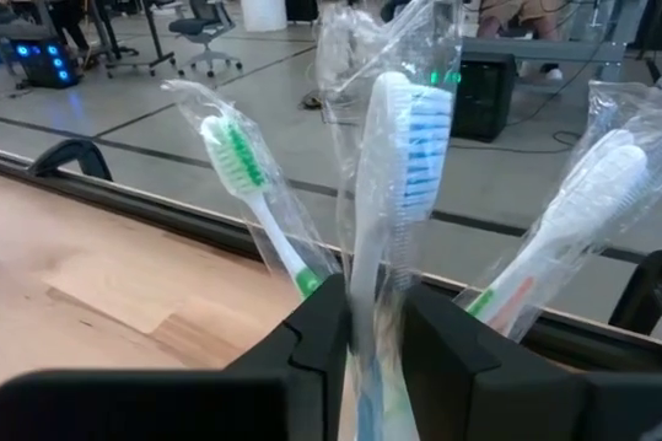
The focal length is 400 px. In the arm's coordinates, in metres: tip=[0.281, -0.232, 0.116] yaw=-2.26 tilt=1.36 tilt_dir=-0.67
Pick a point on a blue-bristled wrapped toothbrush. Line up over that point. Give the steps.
Blue-bristled wrapped toothbrush: pixel (397, 159)
Spot straight below the gripper: (371, 289)
Offset right in the image ~ 0.007 m
Offset up in the image ~ -0.002 m
Image right, in the arm's axes = (cos(yaw), sin(yaw)) = (cos(-2.26), sin(-2.26)) = (-0.636, -0.772)
Image up, in the arm's axes = (-sin(yaw), cos(yaw)) = (0.772, -0.636)
Move = offset right * image right + offset up * image up = 0.007 * (-0.636, -0.772) + (-0.002) * (0.772, -0.636) = (-0.006, -0.004) m
Goal = tip + move = (0.281, -0.232) + (-0.006, -0.004) = (0.275, -0.236) m
Length of the move = sqrt((-0.006)**2 + (-0.004)**2) = 0.007 m
Lined up before the move (within 0.02 m)? 0.007 < 0.02, so yes
